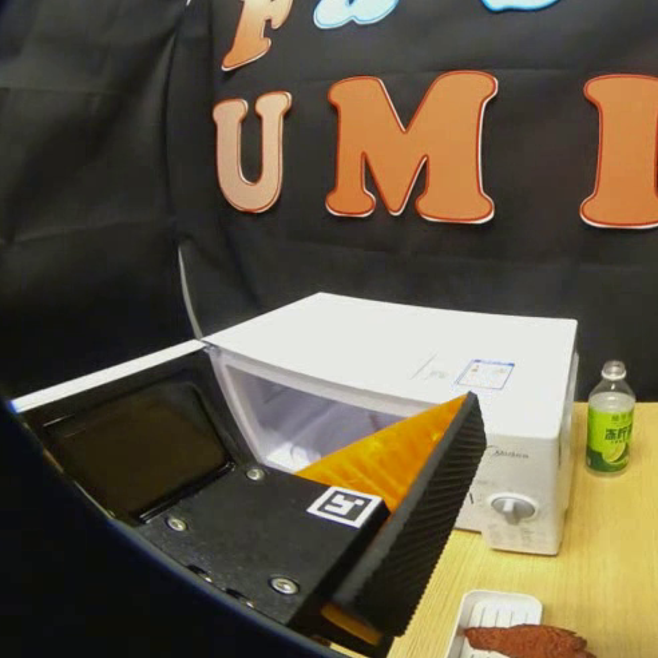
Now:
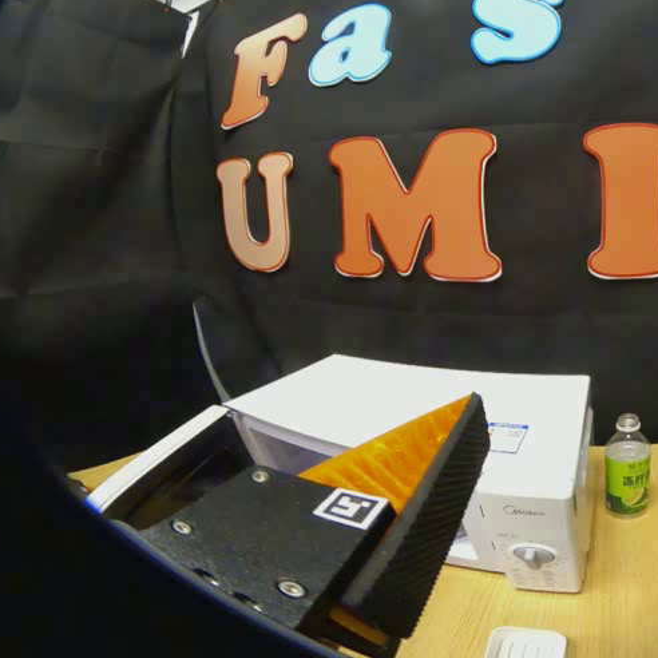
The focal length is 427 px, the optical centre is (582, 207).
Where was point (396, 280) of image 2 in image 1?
[387, 220]
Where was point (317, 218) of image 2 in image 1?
[311, 157]
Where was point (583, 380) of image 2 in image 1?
[570, 324]
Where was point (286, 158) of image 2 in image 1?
[285, 97]
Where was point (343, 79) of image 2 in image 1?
[347, 22]
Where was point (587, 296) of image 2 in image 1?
[578, 243]
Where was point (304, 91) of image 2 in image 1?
[307, 33]
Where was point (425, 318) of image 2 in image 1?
[414, 261]
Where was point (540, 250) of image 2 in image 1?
[534, 195]
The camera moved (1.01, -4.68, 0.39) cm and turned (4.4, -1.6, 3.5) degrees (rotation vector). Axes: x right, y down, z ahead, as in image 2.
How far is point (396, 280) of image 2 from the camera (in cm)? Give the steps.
Same point in image 1: (387, 220)
Lens distortion: too large to triangulate
Depth ≈ 74.1 cm
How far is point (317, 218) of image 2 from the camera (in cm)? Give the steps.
Same point in image 1: (311, 157)
Lens distortion: too large to triangulate
Depth ≈ 75.6 cm
